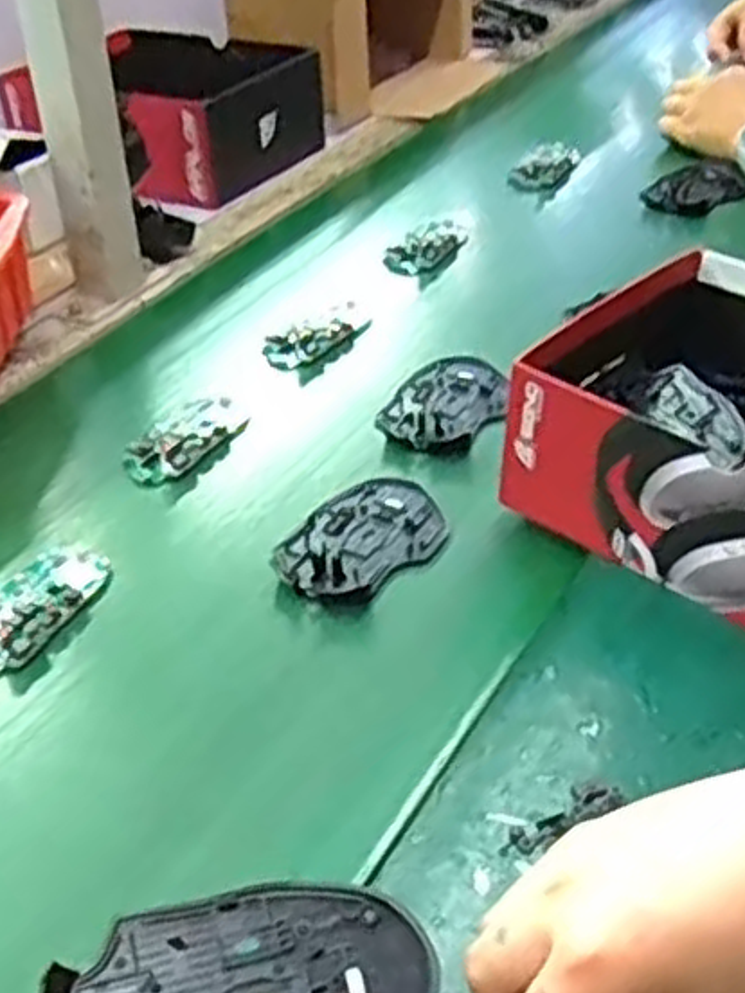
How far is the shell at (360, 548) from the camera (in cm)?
60.8
